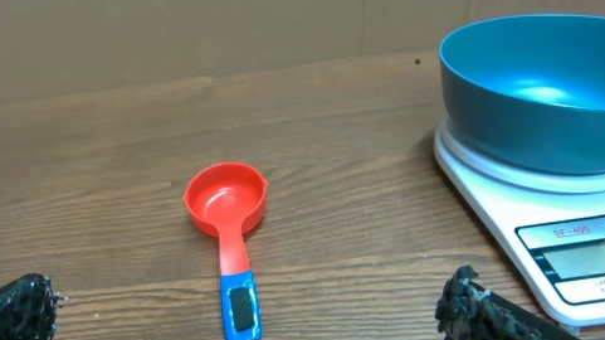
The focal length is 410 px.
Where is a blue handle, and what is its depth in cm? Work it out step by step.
Position in the image: (239, 289)
Edges: (222, 317), (260, 312)
Span in the image = √((260 − 222)² + (317 − 312)²) = 38 px
True span ≈ 2.3 cm
Distance = focal length × true span ÷ span in the image = 410 × 2.3 ÷ 38 = 24.8 cm
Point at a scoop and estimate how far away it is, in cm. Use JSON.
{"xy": [224, 194], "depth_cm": 34.1}
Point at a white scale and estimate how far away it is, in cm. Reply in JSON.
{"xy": [569, 222], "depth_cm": 26.5}
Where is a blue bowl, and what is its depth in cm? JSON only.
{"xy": [549, 72], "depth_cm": 35.7}
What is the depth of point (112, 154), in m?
0.45
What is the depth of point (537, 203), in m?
0.28
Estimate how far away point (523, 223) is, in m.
0.27
